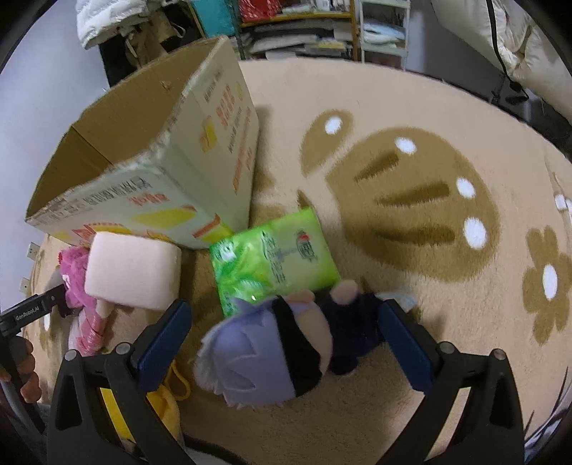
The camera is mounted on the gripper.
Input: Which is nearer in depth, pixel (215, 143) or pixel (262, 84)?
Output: pixel (215, 143)
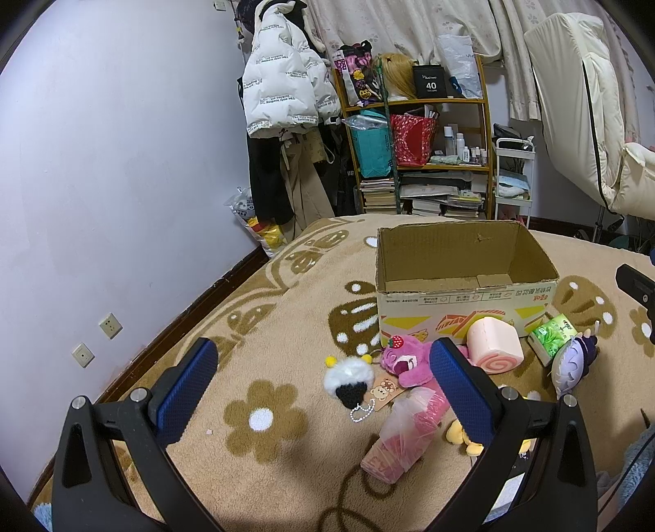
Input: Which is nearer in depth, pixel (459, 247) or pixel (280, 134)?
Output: pixel (459, 247)
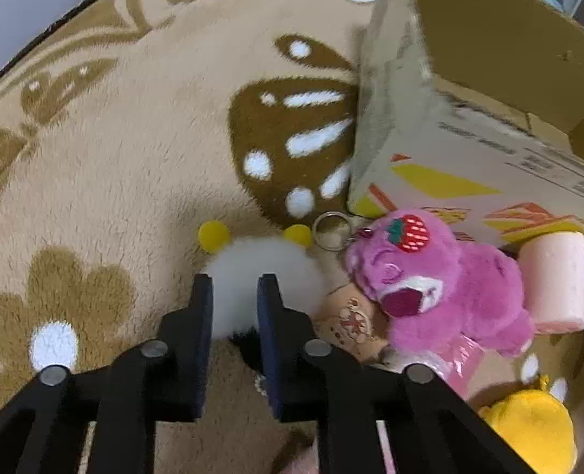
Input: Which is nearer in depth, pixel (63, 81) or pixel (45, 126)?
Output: pixel (45, 126)
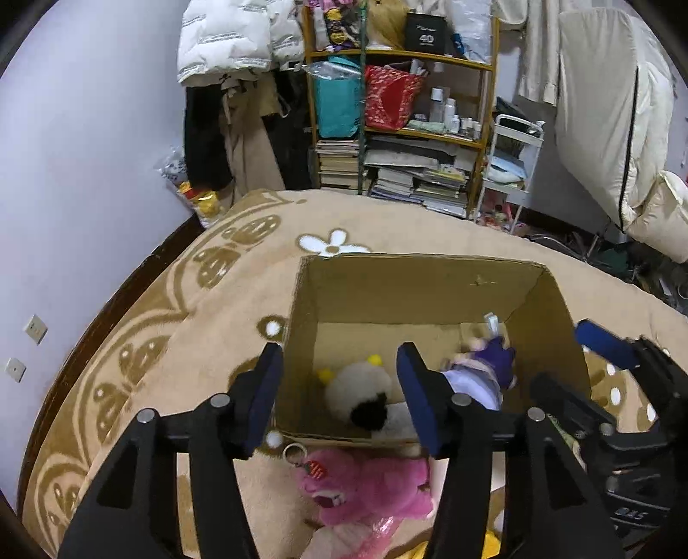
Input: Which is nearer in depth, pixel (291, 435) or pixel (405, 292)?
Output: pixel (291, 435)
